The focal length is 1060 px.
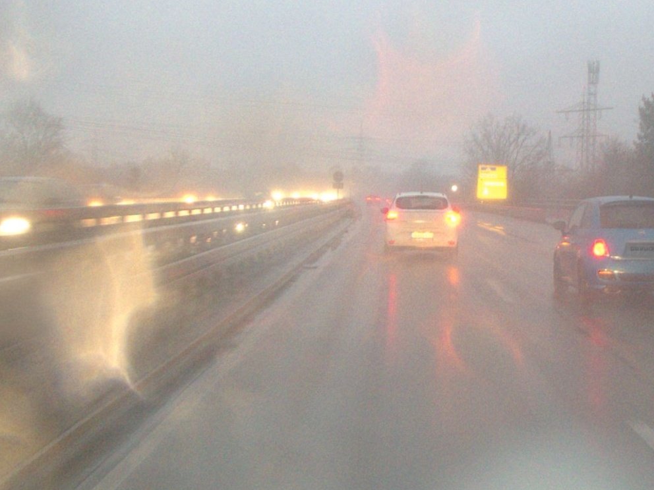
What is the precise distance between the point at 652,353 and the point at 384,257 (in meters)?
10.4

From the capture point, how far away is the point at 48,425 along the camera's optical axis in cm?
673

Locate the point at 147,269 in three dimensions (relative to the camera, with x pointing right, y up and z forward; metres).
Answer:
(-1.89, -0.25, 11.53)

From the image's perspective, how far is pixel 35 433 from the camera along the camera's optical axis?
21.1ft

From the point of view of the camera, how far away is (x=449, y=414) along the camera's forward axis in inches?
290

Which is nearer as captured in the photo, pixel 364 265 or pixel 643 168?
pixel 643 168

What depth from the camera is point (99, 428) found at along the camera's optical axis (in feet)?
22.7

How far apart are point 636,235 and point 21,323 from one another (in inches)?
340

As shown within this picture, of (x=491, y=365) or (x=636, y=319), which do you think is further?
(x=636, y=319)

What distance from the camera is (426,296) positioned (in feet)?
76.6

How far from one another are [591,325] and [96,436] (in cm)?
825

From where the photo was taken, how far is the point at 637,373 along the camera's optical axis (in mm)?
13366

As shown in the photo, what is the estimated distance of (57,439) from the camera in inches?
258

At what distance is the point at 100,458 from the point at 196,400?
1.44 metres

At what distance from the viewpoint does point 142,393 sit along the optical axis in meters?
8.05

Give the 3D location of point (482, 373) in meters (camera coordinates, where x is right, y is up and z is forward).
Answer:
(1.33, -1.05, 9.08)

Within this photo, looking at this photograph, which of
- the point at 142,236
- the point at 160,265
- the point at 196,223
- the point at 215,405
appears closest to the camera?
the point at 215,405

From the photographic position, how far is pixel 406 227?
23.4m

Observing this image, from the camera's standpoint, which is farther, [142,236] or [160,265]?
[142,236]

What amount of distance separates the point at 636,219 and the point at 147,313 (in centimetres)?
625

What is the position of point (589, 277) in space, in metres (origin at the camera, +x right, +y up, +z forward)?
(3.41, -0.41, 13.64)

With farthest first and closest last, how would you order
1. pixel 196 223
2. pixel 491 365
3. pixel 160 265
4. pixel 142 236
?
1. pixel 196 223
2. pixel 142 236
3. pixel 160 265
4. pixel 491 365

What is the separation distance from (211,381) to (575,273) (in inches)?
252
